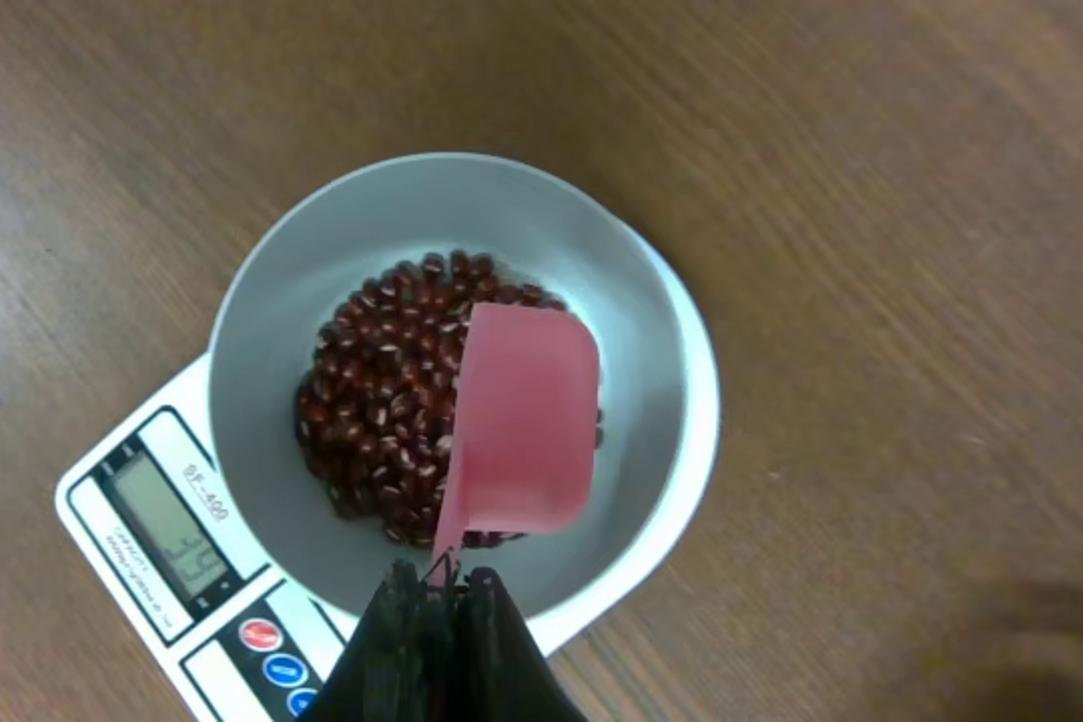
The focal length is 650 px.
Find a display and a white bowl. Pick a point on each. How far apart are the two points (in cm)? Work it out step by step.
Display: pixel (193, 564), depth ≈ 22.8 cm
White bowl: pixel (440, 201), depth ≈ 18.3 cm
Difference in the image plane ≈ 14.6 cm
Depth difference = 22.8 - 18.3 = 4.5 cm
Straight-line distance = sqrt(difference in the image plane^2 + depth difference^2) = sqrt(14.6^2 + 4.5^2) = 15.3 cm
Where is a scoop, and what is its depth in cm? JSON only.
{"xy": [514, 347], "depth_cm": 12.4}
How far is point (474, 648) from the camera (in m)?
0.07
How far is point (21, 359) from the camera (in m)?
0.26
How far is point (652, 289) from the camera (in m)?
0.16
